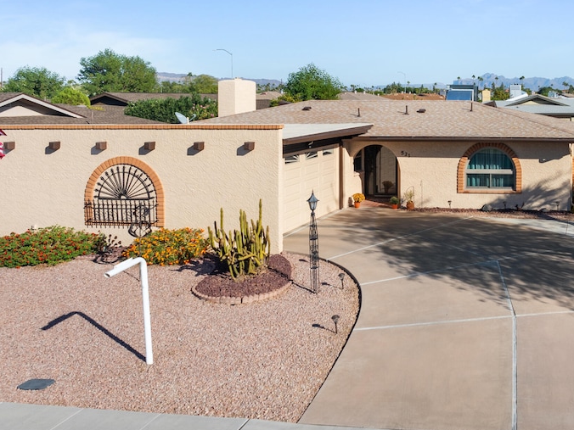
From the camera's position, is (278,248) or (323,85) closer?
(278,248)

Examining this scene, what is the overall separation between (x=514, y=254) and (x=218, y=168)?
7.20 m

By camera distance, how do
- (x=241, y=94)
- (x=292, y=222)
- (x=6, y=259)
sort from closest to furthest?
1. (x=6, y=259)
2. (x=292, y=222)
3. (x=241, y=94)

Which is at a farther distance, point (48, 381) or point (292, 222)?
point (292, 222)

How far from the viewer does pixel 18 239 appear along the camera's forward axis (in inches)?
730

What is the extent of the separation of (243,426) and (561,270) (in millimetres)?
9144

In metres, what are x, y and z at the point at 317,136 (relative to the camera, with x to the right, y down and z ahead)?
(0.84, -2.12, 20.88)

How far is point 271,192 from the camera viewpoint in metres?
18.1

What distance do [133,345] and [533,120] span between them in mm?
18318

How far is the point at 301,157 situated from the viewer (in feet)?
71.2

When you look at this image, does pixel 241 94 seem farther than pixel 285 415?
Yes

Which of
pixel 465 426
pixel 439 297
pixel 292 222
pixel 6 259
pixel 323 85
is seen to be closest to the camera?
pixel 465 426

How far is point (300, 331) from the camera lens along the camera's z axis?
12.7m

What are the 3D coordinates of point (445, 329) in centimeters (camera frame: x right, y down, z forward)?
(257, 186, 1243)

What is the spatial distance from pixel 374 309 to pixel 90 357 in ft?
16.1

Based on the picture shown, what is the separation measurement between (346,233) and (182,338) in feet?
29.8

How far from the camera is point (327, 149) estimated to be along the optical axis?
24026mm

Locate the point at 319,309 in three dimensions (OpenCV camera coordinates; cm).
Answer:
(59, 170, 1392)

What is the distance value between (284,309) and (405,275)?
326 centimetres

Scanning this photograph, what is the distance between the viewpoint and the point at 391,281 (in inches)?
608

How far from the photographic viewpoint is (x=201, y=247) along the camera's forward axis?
1786 cm

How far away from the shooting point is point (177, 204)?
1901cm

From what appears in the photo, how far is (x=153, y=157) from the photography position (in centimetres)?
1910
